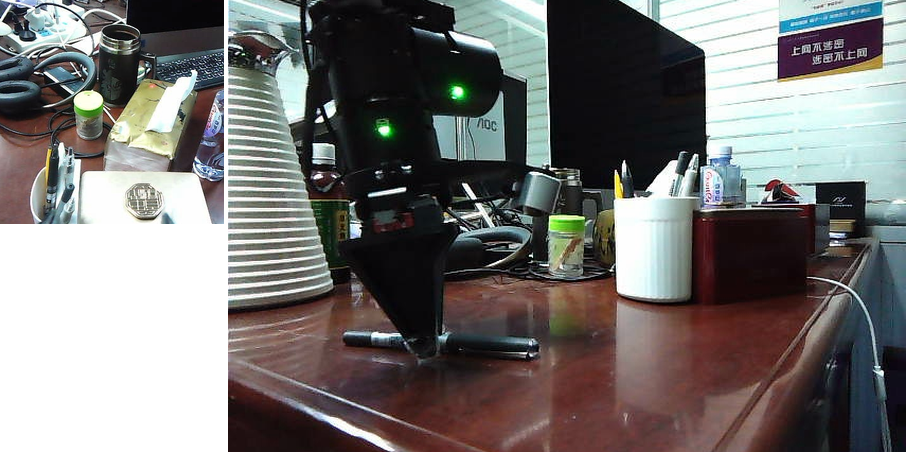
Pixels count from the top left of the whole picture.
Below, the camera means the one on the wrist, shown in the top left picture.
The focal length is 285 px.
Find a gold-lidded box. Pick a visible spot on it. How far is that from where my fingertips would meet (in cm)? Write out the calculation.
Where the fingertips would meet: pixel (108, 218), depth ≈ 9.6 cm
Gold-lidded box: pixel (144, 205), depth ≈ 32.4 cm
Ahead = object depth - fingertip depth = 32.4 - 9.6 = 22.8 cm
Right of the fingertips ≈ 1.9 cm
Down from the fingertips ≈ 7.4 cm
Straight-line distance = √(ahead² + right² + down²) = √(22.8² + 1.9² + 7.4²) = 24.0 cm
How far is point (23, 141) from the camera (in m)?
0.509
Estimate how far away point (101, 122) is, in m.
0.518
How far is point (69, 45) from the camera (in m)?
0.773
